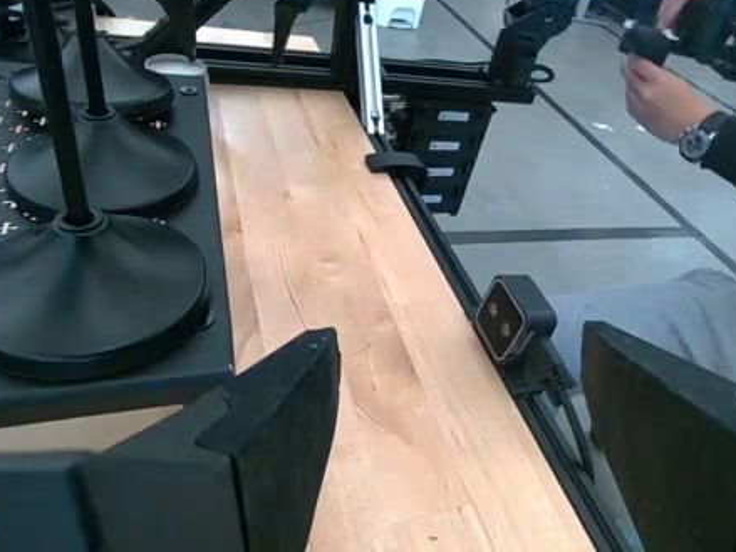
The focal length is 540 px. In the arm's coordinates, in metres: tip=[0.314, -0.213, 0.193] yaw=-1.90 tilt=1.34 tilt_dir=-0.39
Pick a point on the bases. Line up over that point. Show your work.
Bases: at (84, 291)
Spot straight below the gripper: below the image
Offset right in the image ~ -0.098 m
Offset up in the image ~ 0.042 m
Image right, in the arm's axes = (cos(yaw), sin(yaw)) = (cos(-1.90), sin(-1.90)) = (-0.323, -0.946)
Image up, in the arm's axes = (-sin(yaw), cos(yaw)) = (0.946, -0.323)
Move = offset right * image right + offset up * image up = -0.098 * (-0.323, -0.946) + 0.042 * (0.946, -0.323) = (0.071, 0.079) m
Target = tip + move = (0.314, -0.213) + (0.071, 0.079) = (0.385, -0.134) m
Length of the move = sqrt(0.071**2 + 0.079**2) = 0.106 m
Lined up to begin with (within 0.02 m)? 0.106 >= 0.02, so no
